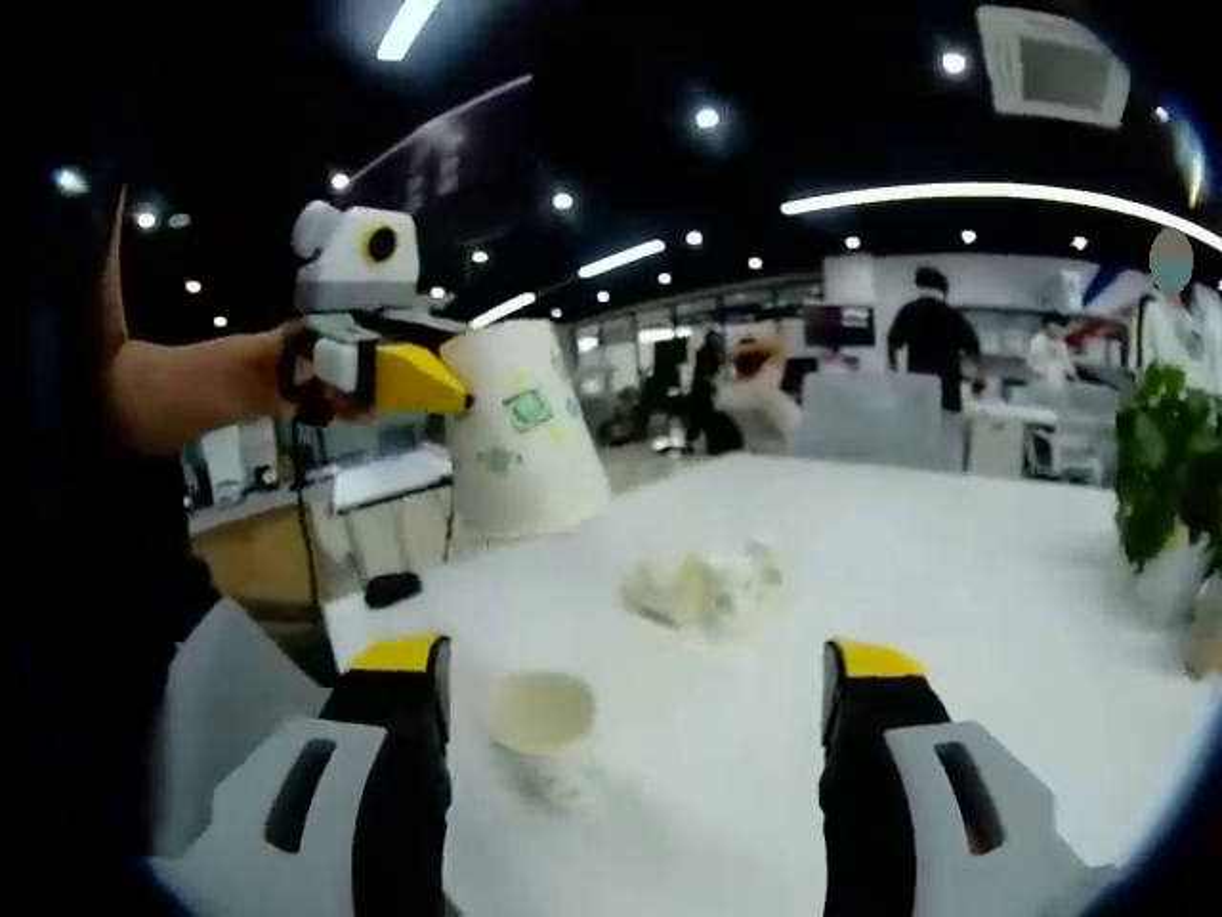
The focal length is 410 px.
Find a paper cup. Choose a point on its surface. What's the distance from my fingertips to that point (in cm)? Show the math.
Where the fingertips would meet: at (664, 630), depth ≈ 12.8 cm
Paper cup: at (527, 467), depth ≈ 15.0 cm
Ahead = object depth - fingertip depth = 15.0 - 12.8 = 2.2 cm
Right of the fingertips ≈ -5.0 cm
Down from the fingertips ≈ -5.5 cm
Straight-line distance = √(ahead² + right² + down²) = √(2.2² + (-5.0)² + (-5.5)²) = 7.8 cm
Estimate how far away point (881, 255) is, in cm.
391.3
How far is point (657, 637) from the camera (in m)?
0.412
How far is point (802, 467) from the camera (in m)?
1.049
